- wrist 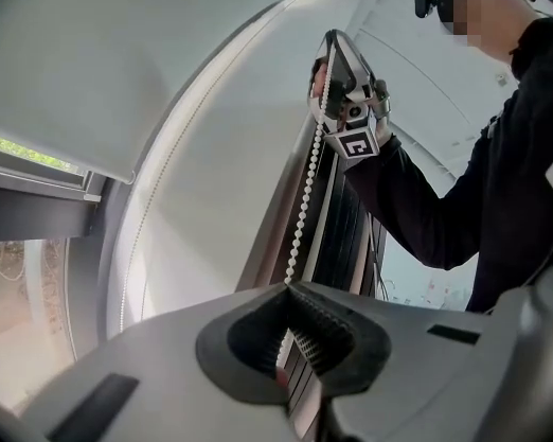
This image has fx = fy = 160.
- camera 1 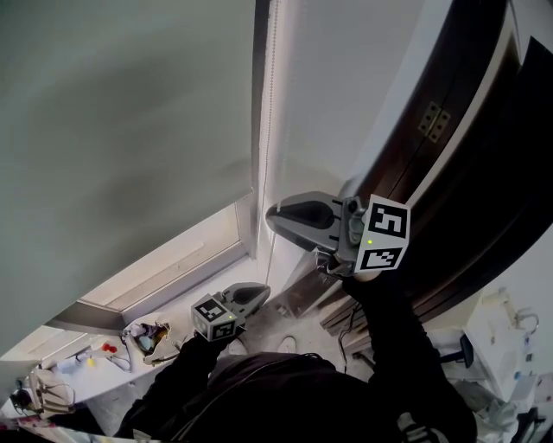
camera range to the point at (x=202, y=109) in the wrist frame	25 cm
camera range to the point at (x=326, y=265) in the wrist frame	43 cm
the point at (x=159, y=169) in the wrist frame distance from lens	24 cm
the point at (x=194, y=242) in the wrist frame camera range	25 cm
